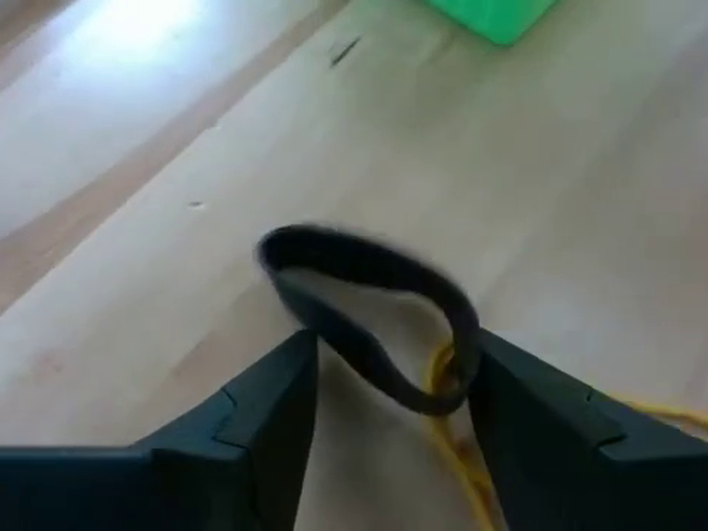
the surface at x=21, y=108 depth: 140 millimetres
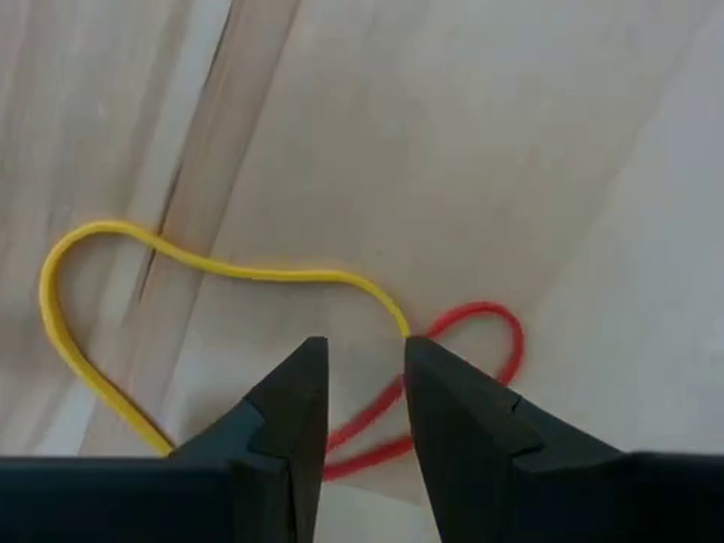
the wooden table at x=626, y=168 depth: 117 millimetres
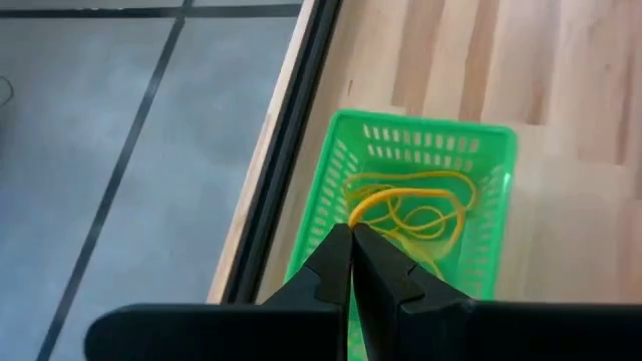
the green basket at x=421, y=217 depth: 234 millimetres
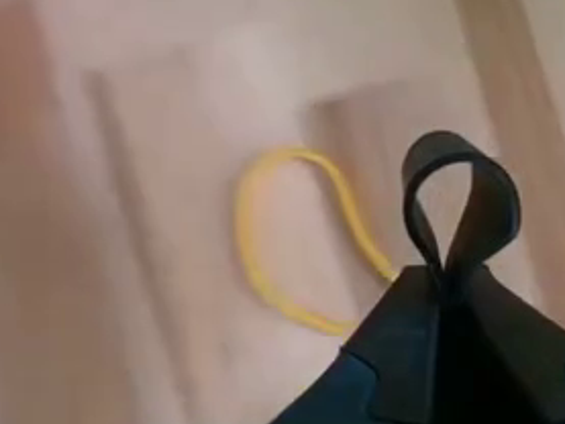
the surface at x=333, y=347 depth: 163 millimetres
